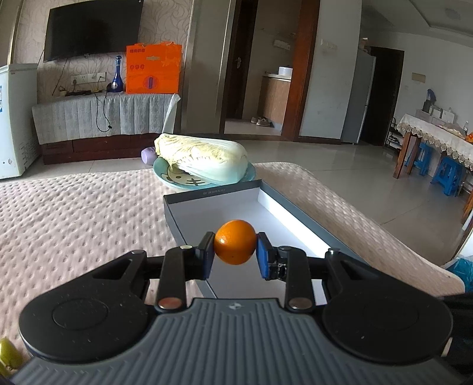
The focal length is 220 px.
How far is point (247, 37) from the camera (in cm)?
289.2
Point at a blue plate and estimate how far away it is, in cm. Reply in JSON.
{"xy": [184, 179], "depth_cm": 43.5}
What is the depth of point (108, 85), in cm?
154.4
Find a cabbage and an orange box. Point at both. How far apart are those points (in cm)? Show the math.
Cabbage: at (220, 162), depth ≈ 38.9 cm
Orange box: at (153, 66), depth ≈ 134.1 cm
Difference in the image plane ≈ 99.2 cm
Depth difference = 134.1 − 38.9 = 95.2 cm
Total distance = √(difference in the image plane² + depth difference²) = √(99.2² + 95.2²) = 137.5 cm
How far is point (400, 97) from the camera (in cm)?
298.3
